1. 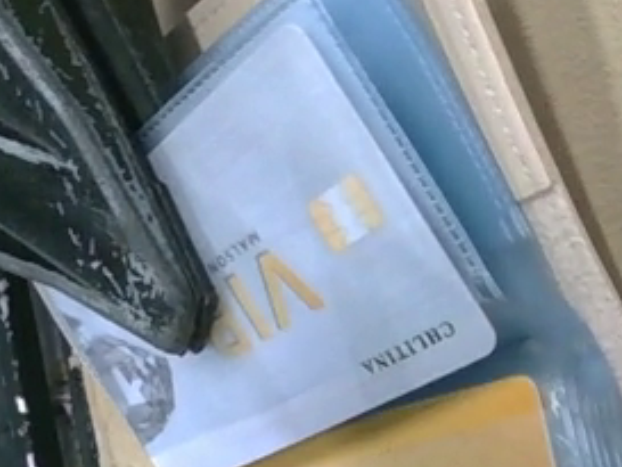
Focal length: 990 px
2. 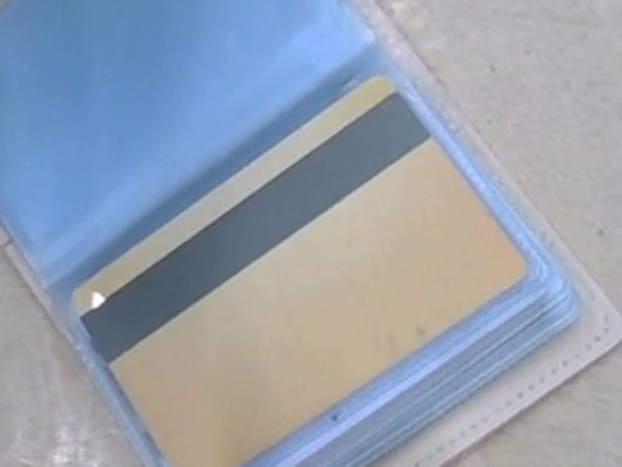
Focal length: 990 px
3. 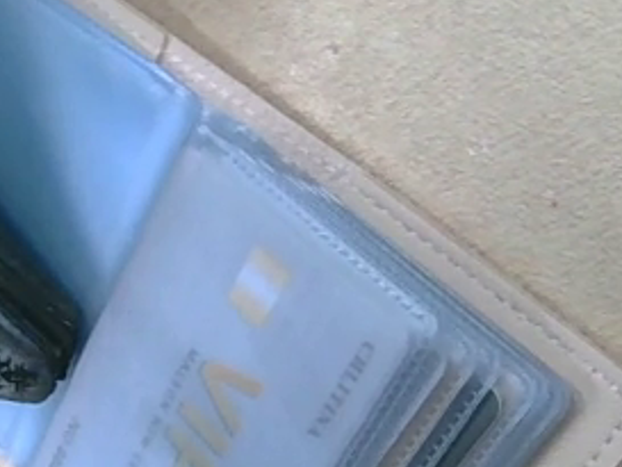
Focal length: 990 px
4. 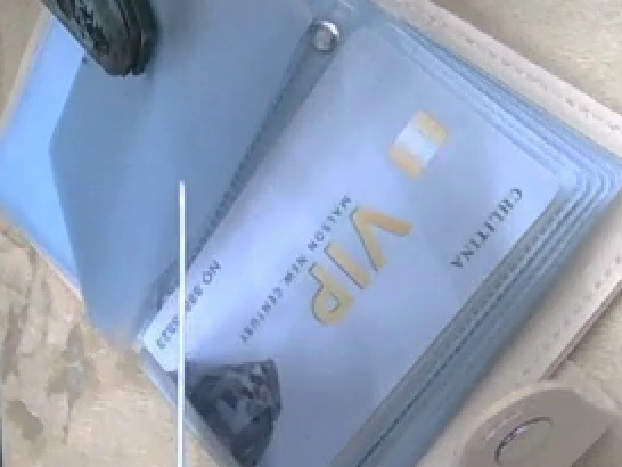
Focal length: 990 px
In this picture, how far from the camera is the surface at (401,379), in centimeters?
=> 19.2cm.
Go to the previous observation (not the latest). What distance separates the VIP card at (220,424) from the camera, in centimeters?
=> 16.2cm.
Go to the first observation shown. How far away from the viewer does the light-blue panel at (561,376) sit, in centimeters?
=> 14.4cm.
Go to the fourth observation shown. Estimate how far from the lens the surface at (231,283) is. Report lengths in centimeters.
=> 21.6cm.
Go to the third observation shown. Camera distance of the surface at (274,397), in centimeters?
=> 15.5cm.
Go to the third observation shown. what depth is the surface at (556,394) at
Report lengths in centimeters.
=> 14.6cm.
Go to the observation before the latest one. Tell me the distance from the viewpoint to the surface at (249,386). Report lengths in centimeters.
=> 15.8cm.
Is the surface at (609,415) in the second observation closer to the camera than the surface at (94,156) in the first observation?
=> No.
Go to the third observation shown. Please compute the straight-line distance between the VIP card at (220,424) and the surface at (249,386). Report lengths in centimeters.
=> 1.0cm.
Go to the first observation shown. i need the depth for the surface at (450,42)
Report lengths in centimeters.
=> 14.6cm.
